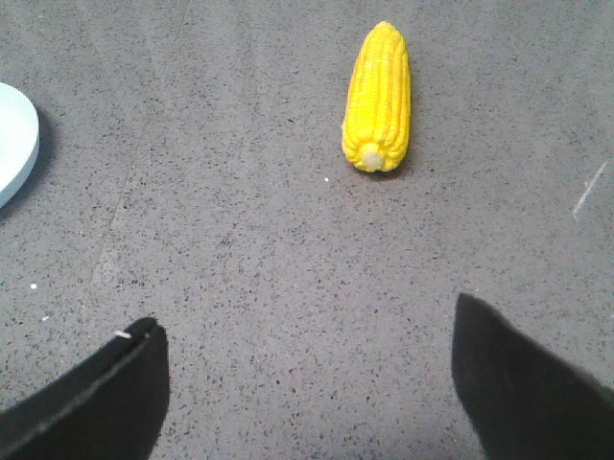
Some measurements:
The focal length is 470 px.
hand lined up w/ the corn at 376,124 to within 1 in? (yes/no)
no
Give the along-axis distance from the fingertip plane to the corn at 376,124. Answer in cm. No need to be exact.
24 cm
